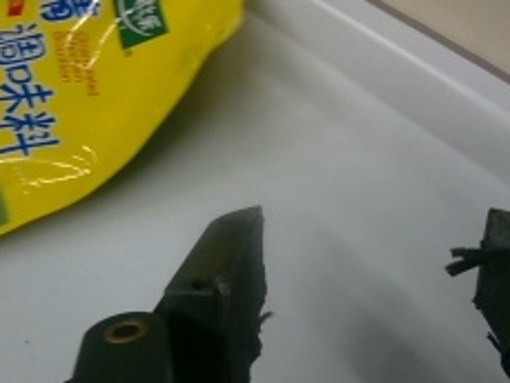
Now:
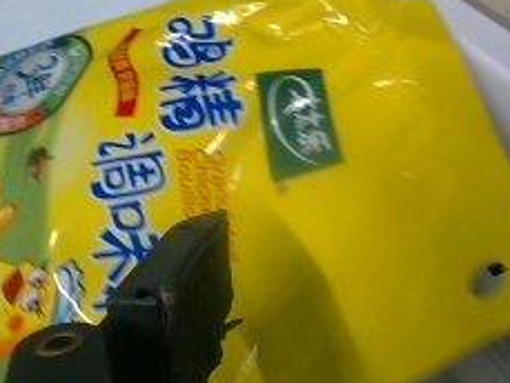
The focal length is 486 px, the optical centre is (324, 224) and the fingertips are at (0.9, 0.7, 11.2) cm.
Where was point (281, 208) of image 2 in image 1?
[129, 64]
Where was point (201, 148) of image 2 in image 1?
[70, 30]
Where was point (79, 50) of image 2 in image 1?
out of view
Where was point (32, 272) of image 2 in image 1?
out of view
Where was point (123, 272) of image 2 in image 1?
[18, 107]
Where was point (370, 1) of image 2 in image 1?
out of view
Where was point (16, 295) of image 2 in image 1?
out of view
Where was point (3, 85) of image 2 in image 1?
out of view
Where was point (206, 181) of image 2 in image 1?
[74, 50]
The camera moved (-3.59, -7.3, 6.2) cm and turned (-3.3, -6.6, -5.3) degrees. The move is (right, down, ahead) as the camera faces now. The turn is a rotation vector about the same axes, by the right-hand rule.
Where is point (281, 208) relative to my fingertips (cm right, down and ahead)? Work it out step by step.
Match in image 1: (129, 64)
Lens distortion: small
Corrected for the turn = (129, 64) rotated by (3.3, 6.6, 5.3) degrees = (204, 24)
Disparity in y = 24 - 208 = -184 px
Pixels from centre = 24 - 224 = -200 px
Depth = (focal length * move down - pixels from centre * move ahead) / disparity = (486 * (-7.3) - (-200) * 6.2) / (-184) = (-3547.8 - (-1240)) / (-184) = -2307.8 / (-184) = 12.5 cm
Right of the camera = (x - centre x) * depth / focal length = (281 - 324) * 12.5 / 486 = -1.1 cm
Down from the camera = (y - centre y) * depth / focal length = (208 - 224) * 12.5 / 486 = -0.4 cm
Offset = (right, down, depth) - fingertips = (-1.1, -0.4, 12.5) - (0.9, 0.7, 11.2) = (-2.0, -1.1, 1.3) cm
Would closing now pinch that exact spot? no
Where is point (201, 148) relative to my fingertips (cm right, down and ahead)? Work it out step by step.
Match in image 1: (70, 30)
Lens distortion: small
Corrected for the turn = (70, 30) rotated by (3.3, 6.6, 5.3) degrees = (151, -12)
Disparity in y = -12 - 148 = -160 px
Pixels from centre = -12 - 224 = -236 px
Depth = (focal length * move down - pixels from centre * move ahead) / disparity = (486 * (-7.3) - (-236) * 6.2) / (-160) = (-3547.8 - (-1463.2)) / (-160) = -2084.6 / (-160) = 13.0 cm
Right of the camera = (x - centre x) * depth / focal length = (201 - 324) * 13.0 / 486 = -3.3 cm
Down from the camera = (y - centre y) * depth / focal length = (148 - 224) * 13.0 / 486 = -2.0 cm
Offset = (right, down, depth) - fingertips = (-3.3, -2.0, 13.0) - (0.9, 0.7, 11.2) = (-4.2, -2.7, 1.8) cm
Would closing now pinch that exact spot? no
